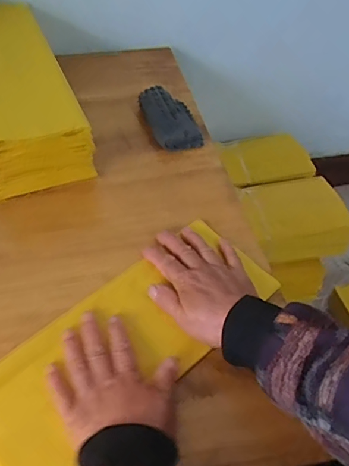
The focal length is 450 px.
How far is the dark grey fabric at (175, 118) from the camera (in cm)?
63.8
